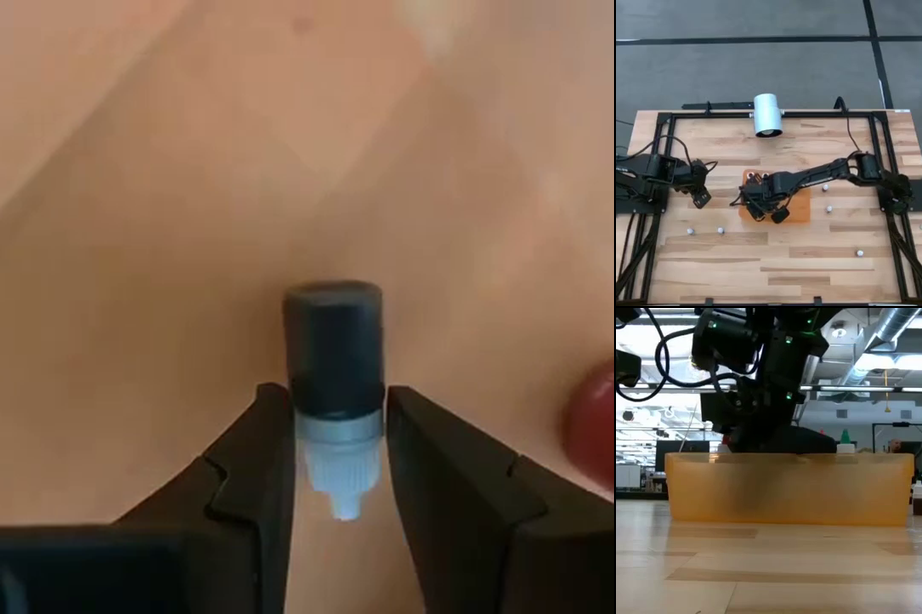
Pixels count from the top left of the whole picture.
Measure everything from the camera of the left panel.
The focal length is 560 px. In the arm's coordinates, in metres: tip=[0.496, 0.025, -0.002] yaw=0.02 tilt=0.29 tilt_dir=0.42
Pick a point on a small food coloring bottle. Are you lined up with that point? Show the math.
Small food coloring bottle: pixel (335, 384)
Where the gripper would land: (342, 405)
Error right in the picture: about -0.005 m
Error up in the picture: about 0.009 m
Picture right, in the arm's axes = (cos(yaw), sin(yaw)) = (cos(0.02), sin(0.02)) = (1.000, 0.020)
Picture up, in the arm's axes = (-sin(yaw), cos(yaw)) = (-0.020, 1.000)
Move = error right * picture right + error up * picture up = -0.005 * (1.000, 0.020) + 0.009 * (-0.020, 1.000) = (-0.005, 0.009) m
New position = tip + move = (0.496, 0.025) + (-0.005, 0.009) = (0.491, 0.034) m
Distance to move = sqrt((-0.005)^2 + 0.009^2) = 0.010 m
Lined up (within 0.02 m)? 0.010 < 0.02, so yes
